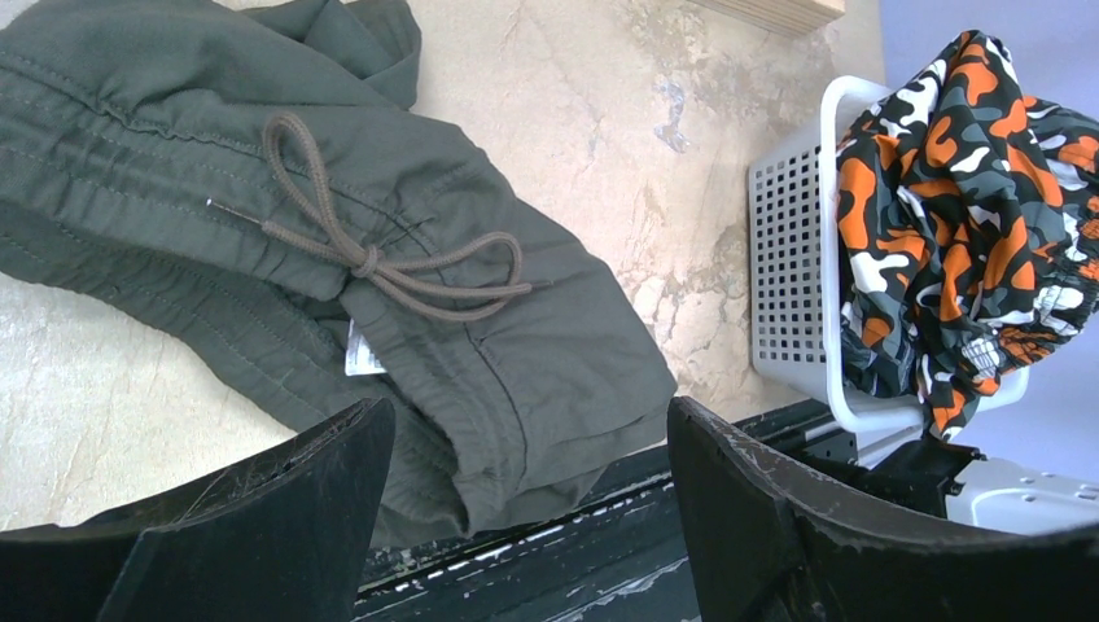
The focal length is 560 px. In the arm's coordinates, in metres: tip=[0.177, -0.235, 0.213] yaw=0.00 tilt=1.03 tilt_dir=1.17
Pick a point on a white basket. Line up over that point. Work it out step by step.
White basket: pixel (791, 175)
Going straight down, the gripper lands at: (352, 382)
Offset right in the image ≈ 0.313 m
Offset up in the image ≈ 0.159 m
Image right, in the arm's axes = (cos(yaw), sin(yaw)) = (cos(0.00), sin(0.00)) = (1.000, 0.000)
Image up, in the arm's axes = (-sin(yaw), cos(yaw)) = (0.000, 1.000)
Move = offset right * image right + offset up * image up = 0.313 * (1.000, 0.000) + 0.159 * (0.000, 1.000) = (0.313, 0.159) m
New position = tip + move = (0.177, -0.235) + (0.313, 0.159) = (0.490, -0.076) m
Distance to move = sqrt(0.313^2 + 0.159^2) = 0.351 m
Lined up already (within 0.02 m)? 0.351 >= 0.02, so no
